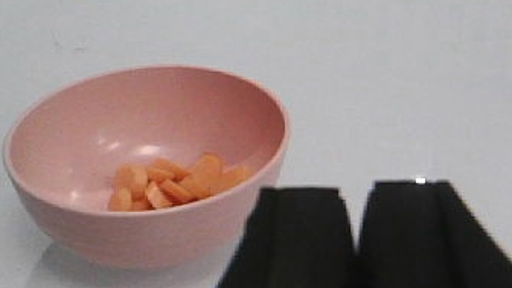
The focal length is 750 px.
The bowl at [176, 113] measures 0.123 m across.
